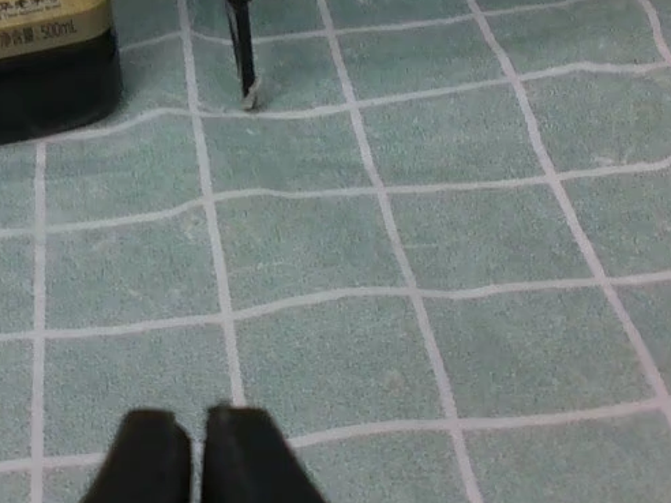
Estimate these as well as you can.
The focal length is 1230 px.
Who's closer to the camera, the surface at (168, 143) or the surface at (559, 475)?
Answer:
The surface at (559, 475)
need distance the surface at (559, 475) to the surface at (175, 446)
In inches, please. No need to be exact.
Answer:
8 inches
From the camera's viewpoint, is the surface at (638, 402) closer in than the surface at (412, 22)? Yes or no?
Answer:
Yes
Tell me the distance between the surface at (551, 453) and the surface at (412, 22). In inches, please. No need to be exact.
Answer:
7 inches
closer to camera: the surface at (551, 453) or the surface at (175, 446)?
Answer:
The surface at (175, 446)
